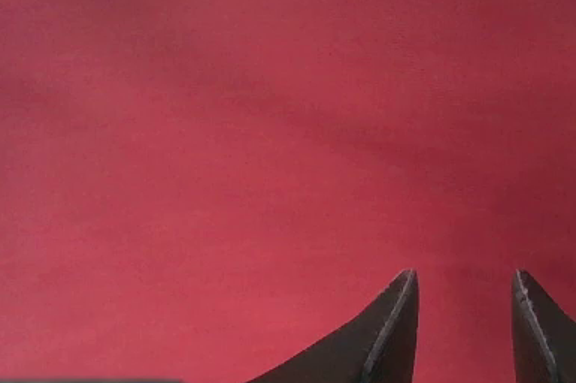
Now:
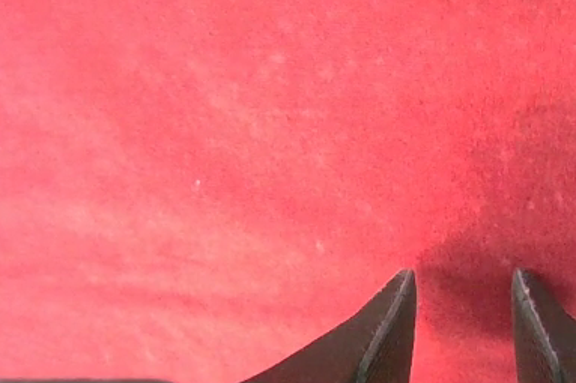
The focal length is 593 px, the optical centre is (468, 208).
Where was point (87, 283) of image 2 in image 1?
out of view
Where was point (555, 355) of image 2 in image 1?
on the gripper
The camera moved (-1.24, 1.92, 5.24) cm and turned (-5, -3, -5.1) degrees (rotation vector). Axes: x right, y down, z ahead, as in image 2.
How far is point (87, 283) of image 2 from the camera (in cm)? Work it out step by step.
Same point in image 1: out of view, so can't triangulate
Depth: about 20.9 cm
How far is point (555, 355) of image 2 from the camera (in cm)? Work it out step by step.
Same point in image 1: it moves with the camera, so can't triangulate
Depth: about 9.1 cm
